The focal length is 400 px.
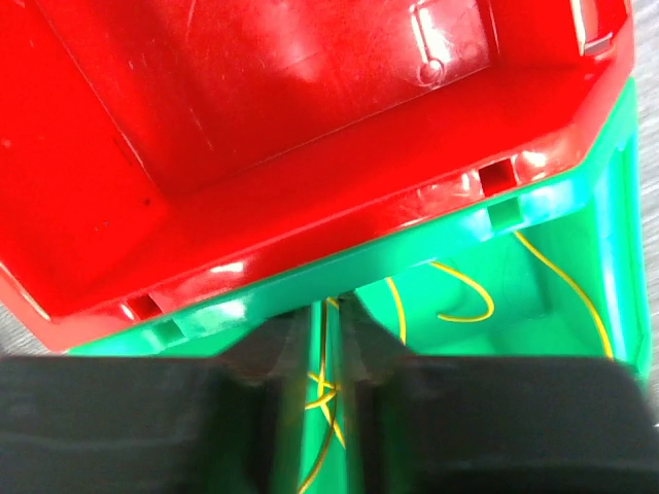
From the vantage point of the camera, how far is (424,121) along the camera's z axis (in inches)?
4.72

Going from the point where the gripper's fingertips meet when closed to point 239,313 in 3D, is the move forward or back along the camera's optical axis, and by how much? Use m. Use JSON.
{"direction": "back", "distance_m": 0.049}

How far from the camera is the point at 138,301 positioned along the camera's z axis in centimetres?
10.3

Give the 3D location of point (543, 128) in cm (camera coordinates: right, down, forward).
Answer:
(4.4, -2.5, 8.3)

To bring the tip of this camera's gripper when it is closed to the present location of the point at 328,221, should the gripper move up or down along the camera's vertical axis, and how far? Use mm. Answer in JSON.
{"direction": "up", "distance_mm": 23}

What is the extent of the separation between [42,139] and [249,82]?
0.069m

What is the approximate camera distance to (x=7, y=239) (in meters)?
0.100

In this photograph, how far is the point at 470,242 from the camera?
0.297 feet

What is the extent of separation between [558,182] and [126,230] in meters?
0.132

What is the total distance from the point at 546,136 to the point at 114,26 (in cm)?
14.5

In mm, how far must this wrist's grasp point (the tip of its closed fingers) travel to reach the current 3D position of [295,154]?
54

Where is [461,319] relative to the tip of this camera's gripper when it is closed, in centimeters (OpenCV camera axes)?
(6.7, 1.8, 4.8)

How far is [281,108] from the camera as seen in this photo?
151 mm

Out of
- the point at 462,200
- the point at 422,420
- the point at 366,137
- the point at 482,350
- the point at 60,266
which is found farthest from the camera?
the point at 482,350

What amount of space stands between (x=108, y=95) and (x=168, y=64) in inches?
1.06

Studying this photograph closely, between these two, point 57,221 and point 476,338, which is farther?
point 476,338

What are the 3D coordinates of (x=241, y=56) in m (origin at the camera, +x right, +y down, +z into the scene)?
(-0.032, -0.068, 0.144)

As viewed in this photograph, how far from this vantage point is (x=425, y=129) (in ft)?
0.374

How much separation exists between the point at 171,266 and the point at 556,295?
16.1 centimetres

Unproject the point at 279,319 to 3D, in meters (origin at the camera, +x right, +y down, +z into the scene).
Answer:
(-0.014, 0.019, 0.106)

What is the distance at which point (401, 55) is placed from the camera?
0.464 feet

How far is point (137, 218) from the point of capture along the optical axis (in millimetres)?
148

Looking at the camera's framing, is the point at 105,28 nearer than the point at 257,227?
No

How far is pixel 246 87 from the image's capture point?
148 millimetres

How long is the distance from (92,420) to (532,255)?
7.21 inches

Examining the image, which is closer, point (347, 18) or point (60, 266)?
point (60, 266)

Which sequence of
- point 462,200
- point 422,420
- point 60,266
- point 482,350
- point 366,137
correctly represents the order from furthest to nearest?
point 482,350 → point 366,137 → point 60,266 → point 462,200 → point 422,420
